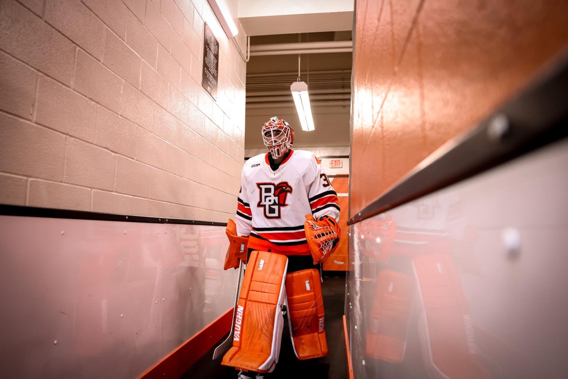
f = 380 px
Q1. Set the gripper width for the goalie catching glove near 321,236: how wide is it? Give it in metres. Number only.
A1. 0.25

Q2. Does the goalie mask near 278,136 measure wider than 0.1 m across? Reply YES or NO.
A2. YES

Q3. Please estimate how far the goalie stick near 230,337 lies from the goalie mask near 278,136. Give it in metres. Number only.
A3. 1.70

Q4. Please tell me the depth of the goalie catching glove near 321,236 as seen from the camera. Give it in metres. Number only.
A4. 2.78

